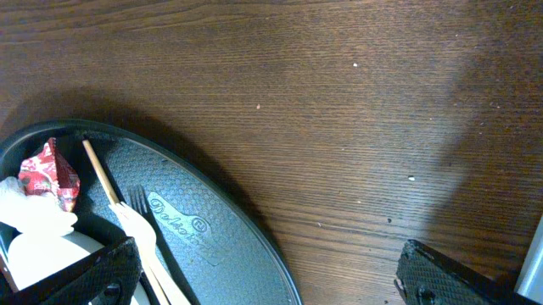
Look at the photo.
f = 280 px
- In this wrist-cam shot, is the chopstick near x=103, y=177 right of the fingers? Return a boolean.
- False
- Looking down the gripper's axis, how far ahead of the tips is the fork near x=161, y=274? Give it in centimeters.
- 11.9 centimeters.
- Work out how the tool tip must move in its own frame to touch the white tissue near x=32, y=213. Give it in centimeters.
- Left 22.0 centimeters, down 8.6 centimeters, forward 13.3 centimeters.
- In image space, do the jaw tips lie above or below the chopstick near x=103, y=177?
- Below.
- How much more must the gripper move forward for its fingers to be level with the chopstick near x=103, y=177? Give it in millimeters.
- 140 millimeters.
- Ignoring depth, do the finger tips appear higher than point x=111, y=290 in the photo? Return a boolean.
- True.
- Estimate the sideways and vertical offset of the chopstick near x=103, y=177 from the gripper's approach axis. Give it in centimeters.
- Left 15.0 centimeters, down 5.2 centimeters.
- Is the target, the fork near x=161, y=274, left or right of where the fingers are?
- Left.
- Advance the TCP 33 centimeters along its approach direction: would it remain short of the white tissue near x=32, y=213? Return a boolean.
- False
